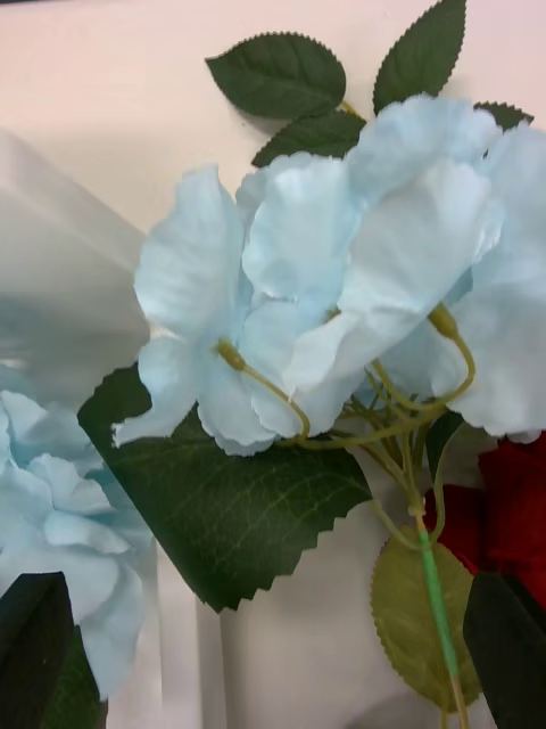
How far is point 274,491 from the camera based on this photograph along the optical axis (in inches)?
4.50

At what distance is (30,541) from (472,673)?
150 mm

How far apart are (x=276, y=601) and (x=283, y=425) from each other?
11.1cm

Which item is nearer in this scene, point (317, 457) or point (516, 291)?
point (516, 291)

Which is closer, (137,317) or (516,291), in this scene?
(516,291)

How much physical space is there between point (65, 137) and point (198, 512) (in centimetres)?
20.6

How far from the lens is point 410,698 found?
175mm

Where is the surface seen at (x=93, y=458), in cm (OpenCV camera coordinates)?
(-6.3, 3.4, 15.9)

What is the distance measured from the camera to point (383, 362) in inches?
4.22

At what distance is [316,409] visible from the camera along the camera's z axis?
10.6 centimetres

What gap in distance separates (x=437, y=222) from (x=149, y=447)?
0.306 ft

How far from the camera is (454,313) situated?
0.09 meters

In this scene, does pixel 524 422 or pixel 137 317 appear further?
pixel 137 317

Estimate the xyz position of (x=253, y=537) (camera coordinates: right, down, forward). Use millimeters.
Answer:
(-4, 42, 108)

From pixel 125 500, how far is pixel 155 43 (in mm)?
232

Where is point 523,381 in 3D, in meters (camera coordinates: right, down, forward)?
(0.054, 0.003, 0.094)

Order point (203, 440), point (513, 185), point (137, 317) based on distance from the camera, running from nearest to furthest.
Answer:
1. point (513, 185)
2. point (203, 440)
3. point (137, 317)

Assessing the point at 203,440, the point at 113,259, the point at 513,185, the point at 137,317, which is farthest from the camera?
the point at 113,259

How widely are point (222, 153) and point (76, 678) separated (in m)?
0.22

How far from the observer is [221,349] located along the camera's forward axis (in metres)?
0.10

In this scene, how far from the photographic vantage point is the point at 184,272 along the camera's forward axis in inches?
3.71

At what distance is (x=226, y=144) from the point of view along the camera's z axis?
0.728 feet

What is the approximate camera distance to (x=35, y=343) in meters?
0.17
